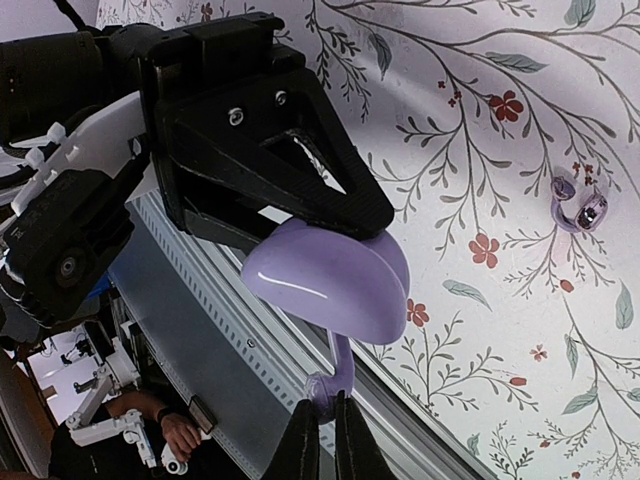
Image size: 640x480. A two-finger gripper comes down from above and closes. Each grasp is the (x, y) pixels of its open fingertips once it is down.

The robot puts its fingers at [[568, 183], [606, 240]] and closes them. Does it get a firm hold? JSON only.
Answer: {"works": true}

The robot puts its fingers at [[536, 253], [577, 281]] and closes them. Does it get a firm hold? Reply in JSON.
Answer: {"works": false, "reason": "misses"}

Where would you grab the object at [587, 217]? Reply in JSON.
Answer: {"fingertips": [[563, 187], [606, 241]]}

